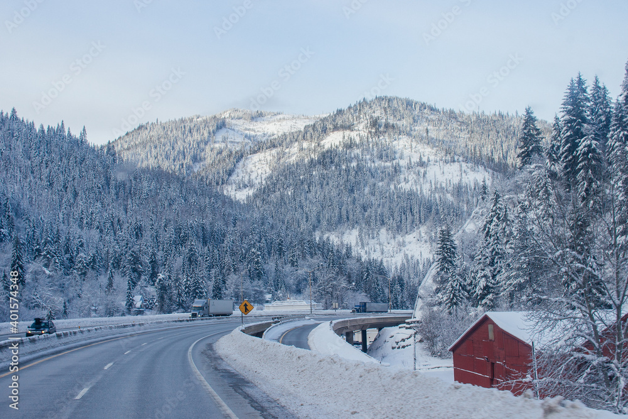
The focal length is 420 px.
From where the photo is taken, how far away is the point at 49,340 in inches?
866

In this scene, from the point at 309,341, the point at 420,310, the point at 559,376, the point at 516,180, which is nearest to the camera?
the point at 559,376

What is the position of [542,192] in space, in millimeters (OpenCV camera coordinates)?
(10507, -780, 19281)

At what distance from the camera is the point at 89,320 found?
151 feet

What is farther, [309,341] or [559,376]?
[309,341]

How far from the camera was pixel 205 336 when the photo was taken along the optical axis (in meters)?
34.3

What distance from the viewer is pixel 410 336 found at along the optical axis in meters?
64.6

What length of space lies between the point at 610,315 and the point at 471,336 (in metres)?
15.8

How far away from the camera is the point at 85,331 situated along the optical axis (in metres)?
29.8

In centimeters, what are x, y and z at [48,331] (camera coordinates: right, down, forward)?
(-1861, 859, 2938)

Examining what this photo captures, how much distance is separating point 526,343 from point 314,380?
58.3 feet

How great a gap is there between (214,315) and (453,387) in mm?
63702

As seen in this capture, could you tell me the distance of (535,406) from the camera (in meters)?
5.84

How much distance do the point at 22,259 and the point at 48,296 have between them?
8.45 metres

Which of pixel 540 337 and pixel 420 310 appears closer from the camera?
pixel 540 337

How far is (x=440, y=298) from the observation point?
57469mm

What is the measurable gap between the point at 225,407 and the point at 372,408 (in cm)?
328

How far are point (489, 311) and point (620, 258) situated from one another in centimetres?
1626

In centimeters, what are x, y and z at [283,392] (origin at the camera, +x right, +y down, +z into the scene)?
(-83, 496, 1136)

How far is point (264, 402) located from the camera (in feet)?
33.0

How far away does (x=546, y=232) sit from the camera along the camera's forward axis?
16828 mm

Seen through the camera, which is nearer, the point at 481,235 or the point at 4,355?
the point at 4,355

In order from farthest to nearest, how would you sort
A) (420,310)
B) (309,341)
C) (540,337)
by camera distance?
(420,310), (309,341), (540,337)
